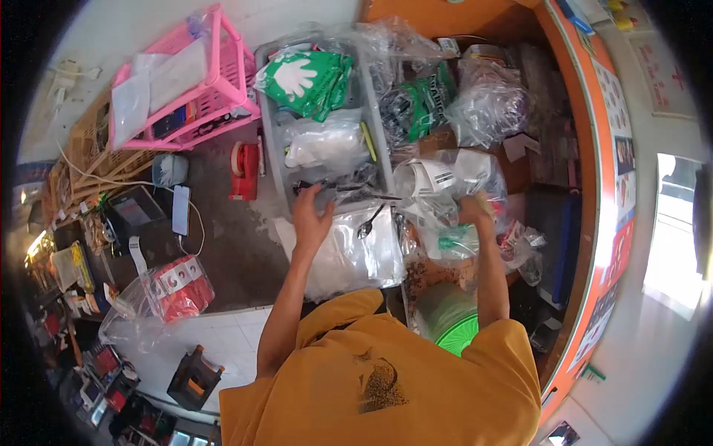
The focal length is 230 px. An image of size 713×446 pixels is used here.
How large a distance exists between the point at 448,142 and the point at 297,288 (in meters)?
0.601

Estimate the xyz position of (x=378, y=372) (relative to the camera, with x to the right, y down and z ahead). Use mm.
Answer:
(20, 194, 249)

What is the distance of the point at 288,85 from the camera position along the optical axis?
0.465 metres

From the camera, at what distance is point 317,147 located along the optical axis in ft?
1.789

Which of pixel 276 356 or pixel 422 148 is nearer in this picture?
pixel 276 356

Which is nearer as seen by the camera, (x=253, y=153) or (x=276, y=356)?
(x=276, y=356)

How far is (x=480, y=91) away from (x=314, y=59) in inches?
16.81

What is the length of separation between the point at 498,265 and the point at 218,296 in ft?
2.743

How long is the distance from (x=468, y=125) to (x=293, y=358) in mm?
635

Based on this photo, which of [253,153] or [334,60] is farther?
[253,153]

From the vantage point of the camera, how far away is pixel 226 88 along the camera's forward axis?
292mm

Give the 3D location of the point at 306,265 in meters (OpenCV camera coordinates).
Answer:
(-0.111, 0.086, 0.434)

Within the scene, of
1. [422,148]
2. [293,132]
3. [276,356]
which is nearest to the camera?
[276,356]

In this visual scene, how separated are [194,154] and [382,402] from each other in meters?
0.774

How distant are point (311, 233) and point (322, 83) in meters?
0.359

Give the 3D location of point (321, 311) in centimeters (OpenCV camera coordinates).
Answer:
(-10.4, 22.7, 54.1)

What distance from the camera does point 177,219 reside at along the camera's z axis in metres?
0.563

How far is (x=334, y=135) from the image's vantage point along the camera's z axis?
59.5 cm

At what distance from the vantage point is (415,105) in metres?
0.488

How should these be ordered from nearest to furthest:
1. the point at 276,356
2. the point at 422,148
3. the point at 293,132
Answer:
1. the point at 276,356
2. the point at 293,132
3. the point at 422,148

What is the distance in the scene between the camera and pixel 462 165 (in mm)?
575

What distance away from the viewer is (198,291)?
1.828 ft

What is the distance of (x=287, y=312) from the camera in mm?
387
